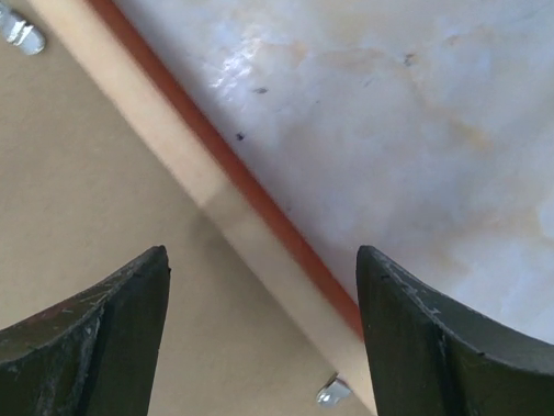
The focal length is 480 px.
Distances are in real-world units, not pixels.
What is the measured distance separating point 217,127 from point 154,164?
2.5 cm

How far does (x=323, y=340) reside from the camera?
0.162m

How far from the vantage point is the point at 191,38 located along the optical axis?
0.149 m

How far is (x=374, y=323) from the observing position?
0.123m

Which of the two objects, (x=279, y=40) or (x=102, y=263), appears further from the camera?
(x=102, y=263)

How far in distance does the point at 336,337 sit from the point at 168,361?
0.070m

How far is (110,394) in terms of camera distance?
94 mm

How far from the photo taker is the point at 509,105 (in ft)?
0.466

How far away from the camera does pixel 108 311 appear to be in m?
0.093

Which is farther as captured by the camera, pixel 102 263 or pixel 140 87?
pixel 102 263

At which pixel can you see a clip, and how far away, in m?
[334, 392], 0.182 m

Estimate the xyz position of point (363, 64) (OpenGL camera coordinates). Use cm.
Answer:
(2.7, 4.4, -14.4)

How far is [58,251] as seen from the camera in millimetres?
178

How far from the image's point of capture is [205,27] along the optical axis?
0.484ft

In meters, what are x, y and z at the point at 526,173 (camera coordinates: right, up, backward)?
(0.078, 0.011, -0.148)

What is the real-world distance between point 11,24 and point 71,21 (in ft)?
0.088

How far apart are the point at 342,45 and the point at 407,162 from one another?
43mm

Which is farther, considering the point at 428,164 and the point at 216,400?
the point at 216,400
